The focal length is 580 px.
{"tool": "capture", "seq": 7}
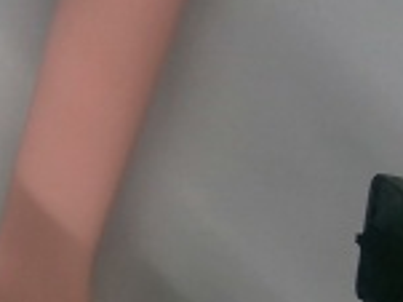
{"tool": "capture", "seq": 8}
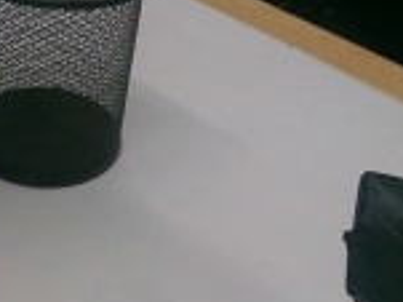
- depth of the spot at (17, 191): 26.8 cm
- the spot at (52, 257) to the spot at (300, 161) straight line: 15.9 cm
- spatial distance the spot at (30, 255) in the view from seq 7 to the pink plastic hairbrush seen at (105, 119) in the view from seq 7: 3.1 cm
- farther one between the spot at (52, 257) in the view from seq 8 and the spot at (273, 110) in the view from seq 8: The spot at (273, 110) in the view from seq 8
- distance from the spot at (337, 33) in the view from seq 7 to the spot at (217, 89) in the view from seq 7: 3.4 cm
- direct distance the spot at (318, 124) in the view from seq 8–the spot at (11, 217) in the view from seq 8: 20.5 cm
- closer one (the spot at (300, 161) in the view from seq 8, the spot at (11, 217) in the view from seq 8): The spot at (11, 217) in the view from seq 8
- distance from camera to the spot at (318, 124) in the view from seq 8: 37.6 cm
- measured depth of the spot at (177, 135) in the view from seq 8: 33.4 cm
